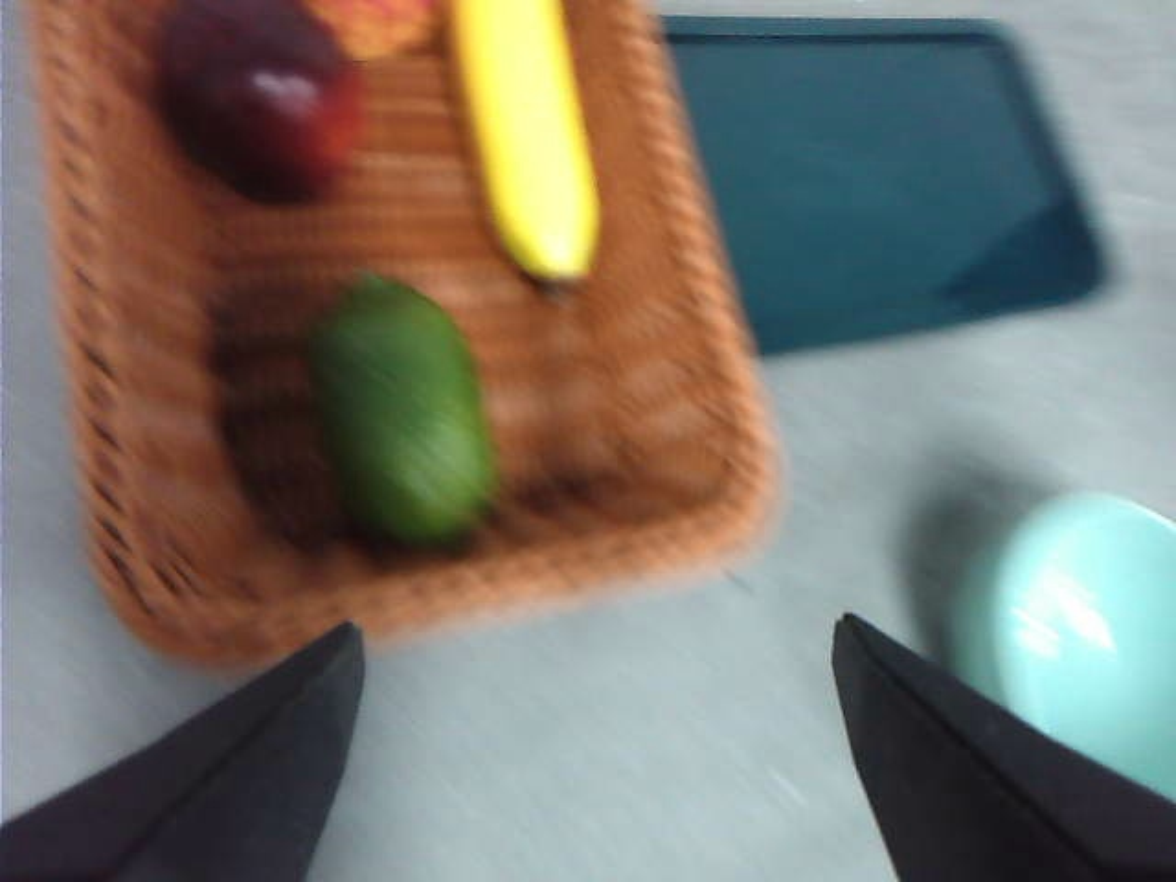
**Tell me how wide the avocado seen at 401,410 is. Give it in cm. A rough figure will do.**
Approximately 5 cm.

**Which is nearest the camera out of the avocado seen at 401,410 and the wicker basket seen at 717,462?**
The avocado.

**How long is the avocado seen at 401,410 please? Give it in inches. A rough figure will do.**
Estimated 3 in.

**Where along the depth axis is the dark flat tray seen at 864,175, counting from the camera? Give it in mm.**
Its depth is about 398 mm.

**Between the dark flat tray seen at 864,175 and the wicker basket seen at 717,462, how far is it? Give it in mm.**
~199 mm

